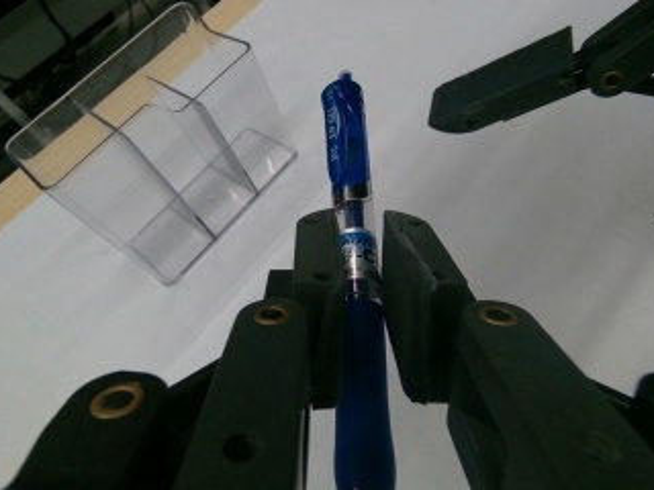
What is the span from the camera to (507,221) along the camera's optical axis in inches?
9.45

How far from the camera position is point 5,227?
14.19 inches

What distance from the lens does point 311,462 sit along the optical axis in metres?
0.204

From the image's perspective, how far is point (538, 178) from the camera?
0.248 metres

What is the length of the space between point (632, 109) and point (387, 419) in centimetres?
25.9

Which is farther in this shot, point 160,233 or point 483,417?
point 160,233

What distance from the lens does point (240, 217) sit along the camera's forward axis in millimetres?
296

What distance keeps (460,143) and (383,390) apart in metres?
0.219

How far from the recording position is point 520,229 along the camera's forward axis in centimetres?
23.5

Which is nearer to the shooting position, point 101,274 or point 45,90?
point 101,274

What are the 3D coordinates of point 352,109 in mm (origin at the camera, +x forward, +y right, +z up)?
(127, 7, 39)

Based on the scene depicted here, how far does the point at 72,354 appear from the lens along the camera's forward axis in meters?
0.276

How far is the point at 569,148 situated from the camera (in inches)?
9.94

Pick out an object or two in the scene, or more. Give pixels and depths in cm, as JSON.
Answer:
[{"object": "organizer", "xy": [150, 154], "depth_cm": 22.6}, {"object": "pen", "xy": [346, 143], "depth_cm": 12.0}, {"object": "table", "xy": [558, 254], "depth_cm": 22.3}]

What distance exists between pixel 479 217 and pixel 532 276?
0.044 metres

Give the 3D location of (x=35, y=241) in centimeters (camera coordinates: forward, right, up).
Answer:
(34.1, -22.4, 0.2)

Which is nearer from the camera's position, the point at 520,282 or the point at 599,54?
the point at 599,54

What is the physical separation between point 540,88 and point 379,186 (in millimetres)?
157
